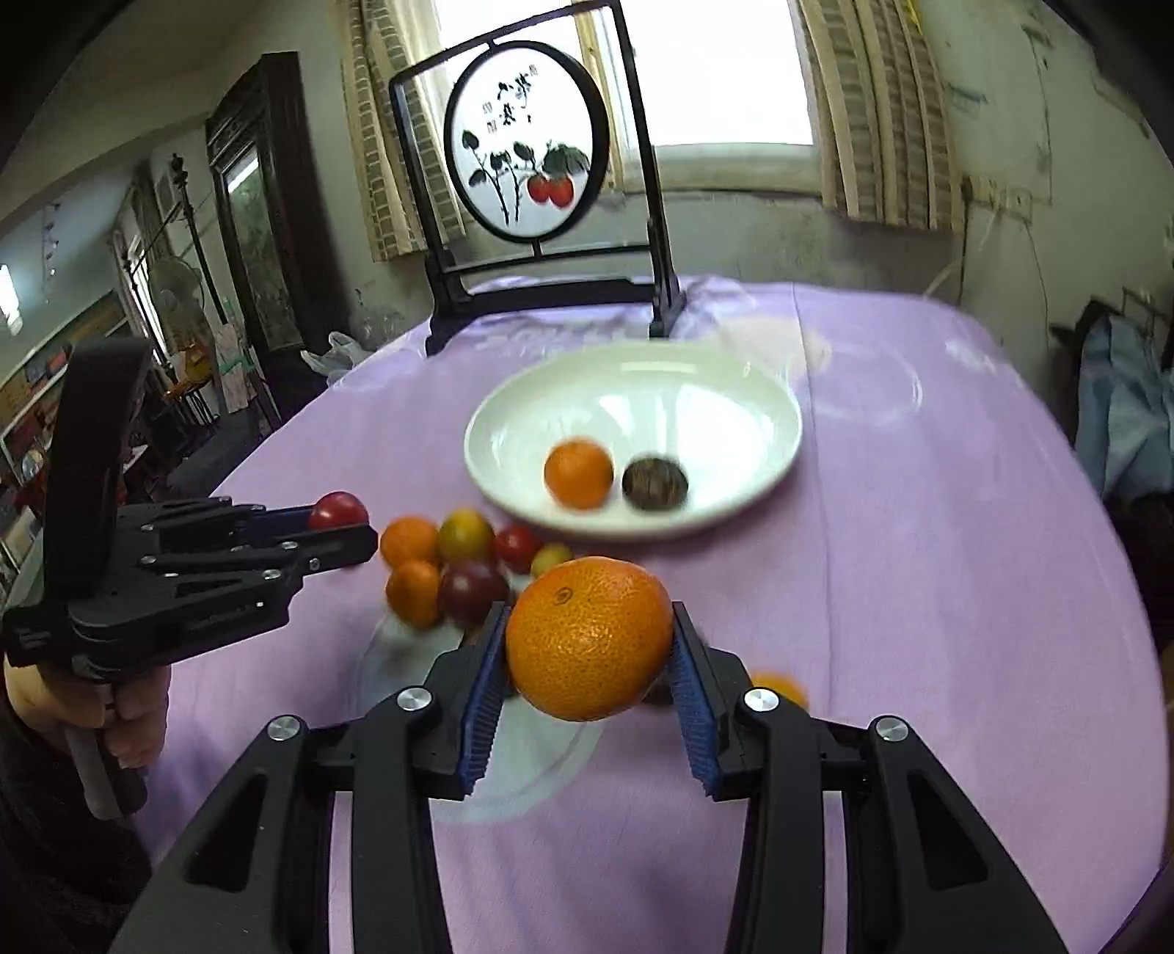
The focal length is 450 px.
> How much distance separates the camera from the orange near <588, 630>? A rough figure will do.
It's about 92 mm away.
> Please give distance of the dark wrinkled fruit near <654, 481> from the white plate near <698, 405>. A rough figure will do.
About 127 mm.
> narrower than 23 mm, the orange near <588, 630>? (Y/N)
N
